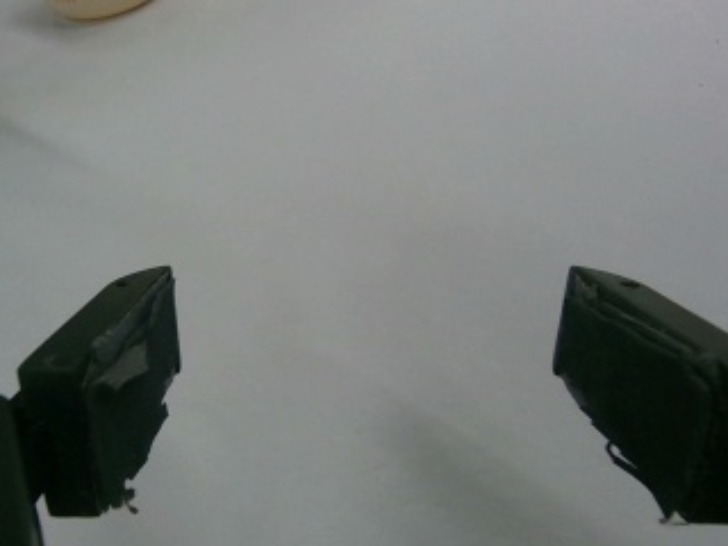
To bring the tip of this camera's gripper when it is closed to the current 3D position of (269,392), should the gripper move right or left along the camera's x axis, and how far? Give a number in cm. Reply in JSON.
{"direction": "left", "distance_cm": 2.9}

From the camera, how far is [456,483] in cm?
13.6

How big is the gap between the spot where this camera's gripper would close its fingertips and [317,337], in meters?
0.059

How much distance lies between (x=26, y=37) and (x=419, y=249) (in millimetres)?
356

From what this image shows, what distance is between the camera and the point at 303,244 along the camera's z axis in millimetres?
194

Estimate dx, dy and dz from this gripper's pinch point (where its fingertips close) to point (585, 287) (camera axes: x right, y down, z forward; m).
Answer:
(0.041, -0.004, -0.021)

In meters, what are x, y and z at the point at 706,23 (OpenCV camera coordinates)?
(0.169, -0.124, 0.260)

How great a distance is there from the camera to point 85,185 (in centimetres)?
23.2

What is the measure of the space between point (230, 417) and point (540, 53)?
0.758 ft

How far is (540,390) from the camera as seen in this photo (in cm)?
15.0

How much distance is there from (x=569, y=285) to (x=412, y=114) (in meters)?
0.163

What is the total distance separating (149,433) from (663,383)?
8.0 centimetres

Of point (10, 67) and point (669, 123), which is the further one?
point (10, 67)

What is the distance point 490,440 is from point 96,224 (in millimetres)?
186

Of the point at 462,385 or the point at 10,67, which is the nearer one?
the point at 462,385

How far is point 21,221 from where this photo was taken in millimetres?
220

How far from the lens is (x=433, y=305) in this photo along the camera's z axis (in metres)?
0.171

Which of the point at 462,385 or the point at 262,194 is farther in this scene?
the point at 262,194

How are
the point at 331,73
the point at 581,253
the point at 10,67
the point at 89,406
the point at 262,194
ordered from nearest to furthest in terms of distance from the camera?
the point at 89,406, the point at 581,253, the point at 262,194, the point at 331,73, the point at 10,67

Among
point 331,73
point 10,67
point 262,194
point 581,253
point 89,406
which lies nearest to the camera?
point 89,406

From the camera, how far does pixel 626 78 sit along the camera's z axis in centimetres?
23.9

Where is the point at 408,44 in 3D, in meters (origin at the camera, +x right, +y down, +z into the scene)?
(0.024, -0.128, 0.279)

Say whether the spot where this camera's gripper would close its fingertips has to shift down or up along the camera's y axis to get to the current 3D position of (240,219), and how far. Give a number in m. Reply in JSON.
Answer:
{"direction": "up", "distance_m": 0.029}

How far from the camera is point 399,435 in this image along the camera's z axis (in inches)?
5.71

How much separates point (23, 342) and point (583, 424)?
19.4 cm

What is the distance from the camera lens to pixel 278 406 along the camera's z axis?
153 mm

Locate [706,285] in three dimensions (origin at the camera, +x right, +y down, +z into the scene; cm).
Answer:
(10.9, 0.4, 16.7)
